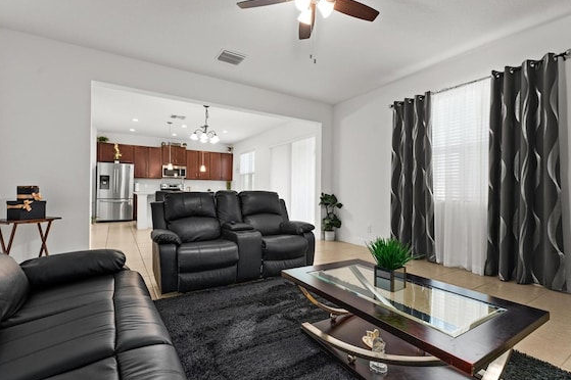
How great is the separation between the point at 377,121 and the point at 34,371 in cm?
489

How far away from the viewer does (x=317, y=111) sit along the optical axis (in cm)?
568

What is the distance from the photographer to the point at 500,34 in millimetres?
3106

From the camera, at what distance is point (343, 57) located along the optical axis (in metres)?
3.79

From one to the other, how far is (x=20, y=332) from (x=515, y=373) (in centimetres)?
236

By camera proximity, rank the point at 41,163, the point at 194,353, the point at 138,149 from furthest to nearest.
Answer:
the point at 138,149 → the point at 41,163 → the point at 194,353

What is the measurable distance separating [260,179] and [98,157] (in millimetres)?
4643

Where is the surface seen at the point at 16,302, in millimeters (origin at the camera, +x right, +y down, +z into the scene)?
(-1275, 538, 1456)

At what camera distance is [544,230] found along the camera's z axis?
275 centimetres

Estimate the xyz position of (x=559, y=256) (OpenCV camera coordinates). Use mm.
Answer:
(2643, 646, 2650)

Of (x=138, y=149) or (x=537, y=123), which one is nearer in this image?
(x=537, y=123)

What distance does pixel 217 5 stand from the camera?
9.31 feet

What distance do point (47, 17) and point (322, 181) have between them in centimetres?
441

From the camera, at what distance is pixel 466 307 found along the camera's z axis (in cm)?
137

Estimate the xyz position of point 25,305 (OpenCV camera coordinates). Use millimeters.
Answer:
(-1300, 581, 1528)

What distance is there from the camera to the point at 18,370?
0.96 m

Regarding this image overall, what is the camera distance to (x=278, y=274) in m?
3.26

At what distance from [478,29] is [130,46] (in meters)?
4.03

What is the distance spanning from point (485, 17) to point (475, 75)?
31.9 inches

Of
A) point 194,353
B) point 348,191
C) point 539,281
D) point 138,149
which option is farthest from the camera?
point 138,149

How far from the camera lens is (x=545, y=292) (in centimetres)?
268

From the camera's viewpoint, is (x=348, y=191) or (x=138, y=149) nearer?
(x=348, y=191)

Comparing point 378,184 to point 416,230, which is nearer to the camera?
point 416,230
